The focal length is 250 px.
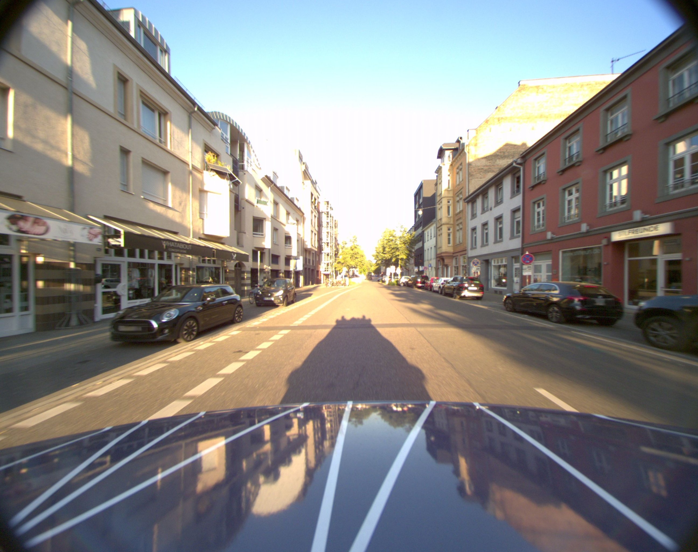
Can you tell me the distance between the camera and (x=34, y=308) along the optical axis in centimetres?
692

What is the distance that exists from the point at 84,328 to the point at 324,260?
41.7m

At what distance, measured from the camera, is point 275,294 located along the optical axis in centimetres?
1305

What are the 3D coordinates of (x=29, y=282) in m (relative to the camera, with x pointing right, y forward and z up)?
(-9.00, 6.87, -0.11)

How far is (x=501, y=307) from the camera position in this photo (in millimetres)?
13336

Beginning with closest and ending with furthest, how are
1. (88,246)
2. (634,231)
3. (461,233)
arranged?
(88,246) → (634,231) → (461,233)

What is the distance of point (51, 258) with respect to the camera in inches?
282

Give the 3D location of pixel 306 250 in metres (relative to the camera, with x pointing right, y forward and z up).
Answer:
(-6.75, 37.84, 4.33)

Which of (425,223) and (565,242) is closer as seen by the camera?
(565,242)

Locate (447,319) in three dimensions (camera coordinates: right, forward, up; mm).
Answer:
(3675, 9295, -1540)

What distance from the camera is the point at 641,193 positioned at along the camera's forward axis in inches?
378

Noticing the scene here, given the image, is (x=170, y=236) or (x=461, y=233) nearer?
(x=170, y=236)

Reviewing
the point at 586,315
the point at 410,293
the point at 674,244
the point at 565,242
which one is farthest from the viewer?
the point at 410,293

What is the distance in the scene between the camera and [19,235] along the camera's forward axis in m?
5.58

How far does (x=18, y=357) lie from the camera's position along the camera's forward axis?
538 cm

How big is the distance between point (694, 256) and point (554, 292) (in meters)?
4.20

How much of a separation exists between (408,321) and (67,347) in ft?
31.3

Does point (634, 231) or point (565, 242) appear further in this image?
point (565, 242)

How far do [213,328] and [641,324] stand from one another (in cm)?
1110

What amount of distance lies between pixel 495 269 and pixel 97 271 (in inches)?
983

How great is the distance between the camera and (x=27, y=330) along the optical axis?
6.85 metres

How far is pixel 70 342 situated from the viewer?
259 inches

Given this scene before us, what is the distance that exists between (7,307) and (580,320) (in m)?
16.3
